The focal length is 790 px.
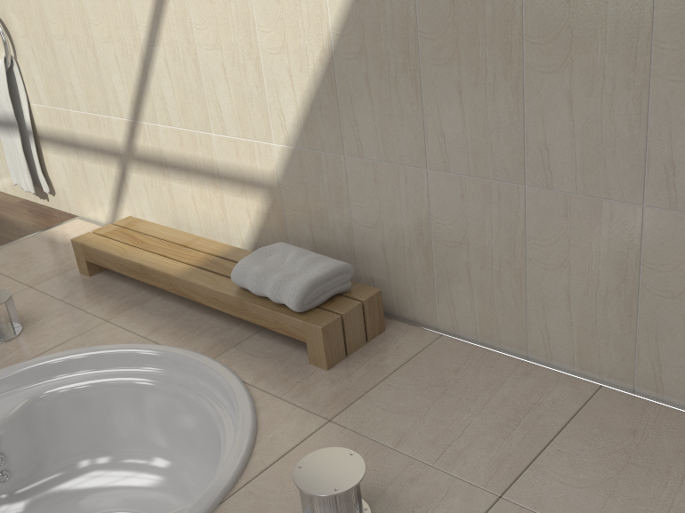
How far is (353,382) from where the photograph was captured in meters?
2.14

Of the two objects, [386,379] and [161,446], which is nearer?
[386,379]

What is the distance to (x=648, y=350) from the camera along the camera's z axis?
188cm

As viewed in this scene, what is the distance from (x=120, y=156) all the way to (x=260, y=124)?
895mm

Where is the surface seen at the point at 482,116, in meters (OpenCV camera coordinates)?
(0.35, -0.35, 1.95)

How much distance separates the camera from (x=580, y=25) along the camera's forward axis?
1691 millimetres

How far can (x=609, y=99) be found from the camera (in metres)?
1.71

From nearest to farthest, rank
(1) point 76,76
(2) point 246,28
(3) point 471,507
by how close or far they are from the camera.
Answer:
(3) point 471,507
(2) point 246,28
(1) point 76,76

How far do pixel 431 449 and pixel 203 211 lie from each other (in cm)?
145

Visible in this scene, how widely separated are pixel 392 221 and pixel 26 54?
1969mm

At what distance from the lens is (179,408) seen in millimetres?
2346

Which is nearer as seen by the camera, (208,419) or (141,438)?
(208,419)

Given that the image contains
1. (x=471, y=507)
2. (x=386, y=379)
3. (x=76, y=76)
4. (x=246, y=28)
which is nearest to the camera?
(x=471, y=507)

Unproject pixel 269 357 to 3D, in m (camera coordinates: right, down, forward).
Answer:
(-0.21, 0.29, 2.31)

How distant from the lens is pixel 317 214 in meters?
2.52

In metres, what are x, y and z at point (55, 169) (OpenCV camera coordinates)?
(-1.28, -0.39, 3.60)

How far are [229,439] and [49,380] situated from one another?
0.70m

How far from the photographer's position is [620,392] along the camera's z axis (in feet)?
6.41

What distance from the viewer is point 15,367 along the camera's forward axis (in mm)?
2383

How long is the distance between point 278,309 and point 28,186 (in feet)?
6.21

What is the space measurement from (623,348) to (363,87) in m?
0.98

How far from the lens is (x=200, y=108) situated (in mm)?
2713
